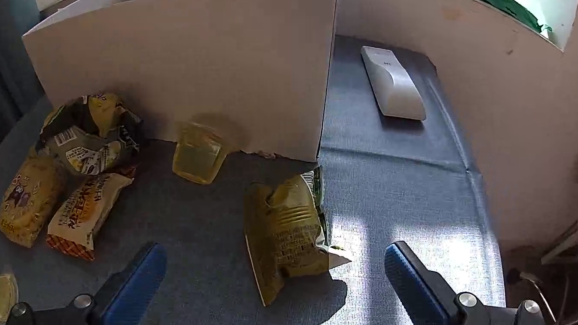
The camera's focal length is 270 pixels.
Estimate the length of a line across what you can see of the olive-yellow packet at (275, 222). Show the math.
Physical size ≈ 5.6 cm
Edges: (254, 183), (305, 275)
Apparent size = √((305 − 254)² + (275 − 183)²) = 105 px
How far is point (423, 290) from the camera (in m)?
0.071
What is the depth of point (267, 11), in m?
0.114
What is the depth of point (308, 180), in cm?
14.6
